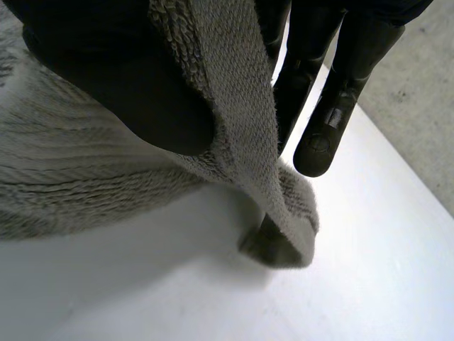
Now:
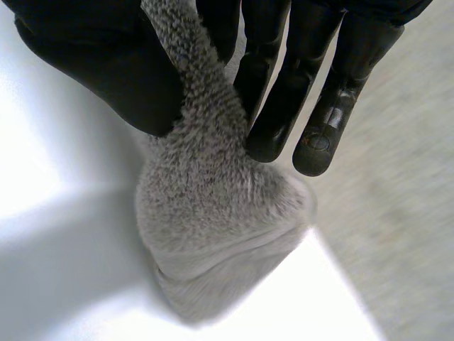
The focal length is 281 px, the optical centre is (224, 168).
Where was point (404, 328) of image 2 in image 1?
out of view
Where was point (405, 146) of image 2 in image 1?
out of view
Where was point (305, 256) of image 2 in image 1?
[411, 193]
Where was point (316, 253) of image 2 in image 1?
[420, 192]
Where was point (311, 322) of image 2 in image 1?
[431, 255]
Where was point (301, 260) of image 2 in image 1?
[408, 197]
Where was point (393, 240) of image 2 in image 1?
out of view
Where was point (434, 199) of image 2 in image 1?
out of view
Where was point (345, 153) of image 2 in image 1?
[450, 80]
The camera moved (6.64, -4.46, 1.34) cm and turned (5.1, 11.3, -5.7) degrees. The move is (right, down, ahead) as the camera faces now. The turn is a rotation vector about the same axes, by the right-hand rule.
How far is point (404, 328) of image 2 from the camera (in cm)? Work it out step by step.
In image 1: out of view, so can't triangulate
Estimated depth ≈ 56.0 cm
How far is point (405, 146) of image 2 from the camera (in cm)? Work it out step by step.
In image 1: out of view, so can't triangulate
Estimated depth ≈ 52.8 cm
